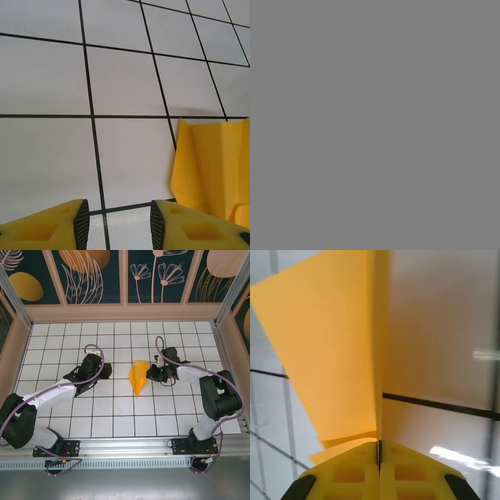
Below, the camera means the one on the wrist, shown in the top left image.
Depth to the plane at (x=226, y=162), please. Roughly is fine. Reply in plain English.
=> The scene depth at the plane at (x=226, y=162) is 236 mm.
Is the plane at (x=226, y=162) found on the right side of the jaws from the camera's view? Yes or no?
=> Yes
